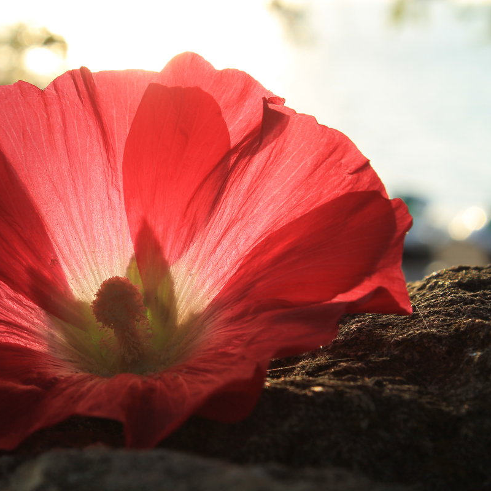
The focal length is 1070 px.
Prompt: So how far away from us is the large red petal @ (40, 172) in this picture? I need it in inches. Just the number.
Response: 7.5

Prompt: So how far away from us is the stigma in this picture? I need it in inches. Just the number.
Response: 7.2

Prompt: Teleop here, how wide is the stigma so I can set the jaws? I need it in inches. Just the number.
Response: 0.3

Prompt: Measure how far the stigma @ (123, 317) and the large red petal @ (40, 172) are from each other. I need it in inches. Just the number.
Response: 1.2

